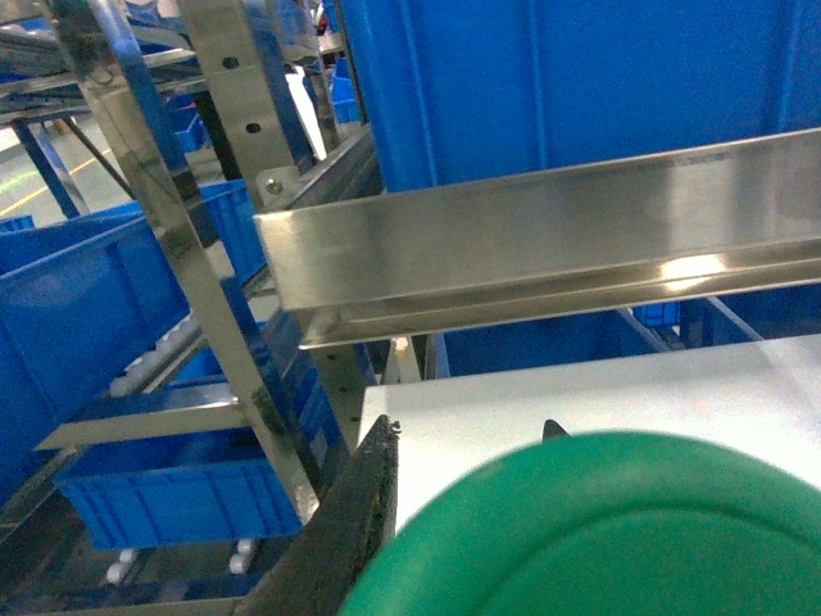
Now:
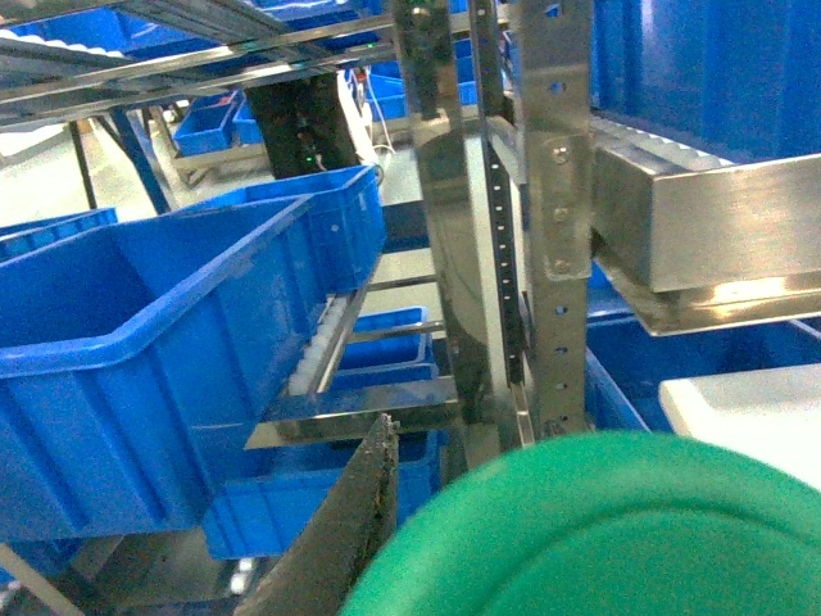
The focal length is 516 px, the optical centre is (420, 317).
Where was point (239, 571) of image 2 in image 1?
[118, 562]
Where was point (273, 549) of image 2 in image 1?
[151, 541]
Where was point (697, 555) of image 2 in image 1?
on the gripper
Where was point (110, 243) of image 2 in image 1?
out of view
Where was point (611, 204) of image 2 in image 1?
hidden
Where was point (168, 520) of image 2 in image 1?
out of view
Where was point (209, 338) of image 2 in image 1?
out of view
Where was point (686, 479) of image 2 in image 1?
on the gripper
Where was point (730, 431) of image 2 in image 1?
hidden
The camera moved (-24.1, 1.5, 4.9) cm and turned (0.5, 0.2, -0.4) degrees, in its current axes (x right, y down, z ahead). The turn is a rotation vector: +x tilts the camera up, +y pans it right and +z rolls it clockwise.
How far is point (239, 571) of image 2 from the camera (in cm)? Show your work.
Match in image 1: (118, 562)
Lens distortion: small
With the camera's turn undone = (118, 562) rotated by (-0.5, -0.2, 0.4) degrees = (113, 566)
Shift in x = 113 - 239 = -126 px
Pixels from centre = 113 - 420 = -307 px
Depth = (focal length * move right - pixels from centre * move ahead) / shift = (516 * (-24.1) - (-307) * 4.9) / (-126) = (-12435.6 - (-1504.3)) / (-126) = -10931.3 / (-126) = 86.8 cm
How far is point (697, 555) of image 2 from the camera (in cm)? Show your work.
Match in image 1: it moves with the camera, so can't triangulate
Depth by eye ~ 5.5 cm
